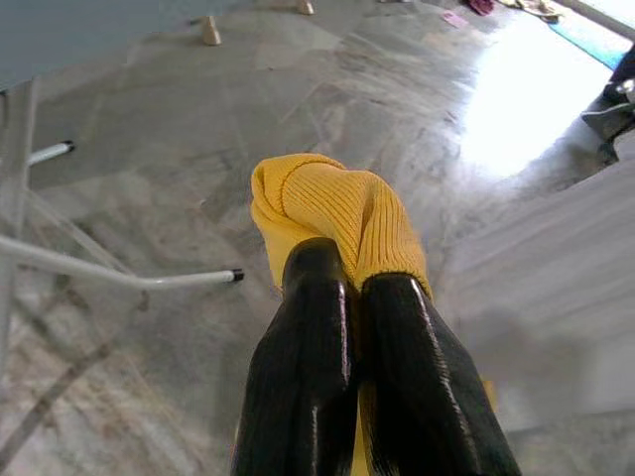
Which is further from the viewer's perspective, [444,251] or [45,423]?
[444,251]

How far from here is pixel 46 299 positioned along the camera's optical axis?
2.559ft

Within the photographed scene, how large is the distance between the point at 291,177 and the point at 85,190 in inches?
38.56

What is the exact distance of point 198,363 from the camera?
781 mm

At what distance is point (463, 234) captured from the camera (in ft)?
3.696

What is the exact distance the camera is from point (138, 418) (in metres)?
0.705

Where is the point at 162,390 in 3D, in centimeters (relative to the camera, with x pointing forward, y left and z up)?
(74.0, 29.5, -28.0)

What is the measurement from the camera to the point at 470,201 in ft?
3.980

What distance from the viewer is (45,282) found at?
797 millimetres

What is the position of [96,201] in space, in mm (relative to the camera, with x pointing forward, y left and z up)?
(914, 514, 84)

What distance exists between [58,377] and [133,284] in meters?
0.229

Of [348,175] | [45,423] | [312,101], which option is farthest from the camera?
[312,101]

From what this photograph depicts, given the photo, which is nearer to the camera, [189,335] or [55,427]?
[55,427]

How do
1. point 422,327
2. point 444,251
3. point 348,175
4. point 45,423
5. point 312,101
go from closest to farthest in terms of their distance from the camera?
1. point 422,327
2. point 348,175
3. point 45,423
4. point 444,251
5. point 312,101

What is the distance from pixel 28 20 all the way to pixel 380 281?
15.8cm

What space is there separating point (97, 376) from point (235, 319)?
26.7 cm

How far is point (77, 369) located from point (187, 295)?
232mm

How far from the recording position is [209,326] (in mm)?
825

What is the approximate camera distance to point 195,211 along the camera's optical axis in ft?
3.154

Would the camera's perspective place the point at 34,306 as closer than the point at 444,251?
Yes

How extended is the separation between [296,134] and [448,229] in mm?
523

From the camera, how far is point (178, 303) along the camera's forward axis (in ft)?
2.737

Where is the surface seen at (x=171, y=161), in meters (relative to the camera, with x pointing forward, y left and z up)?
(1.029, 0.387, 0.199)
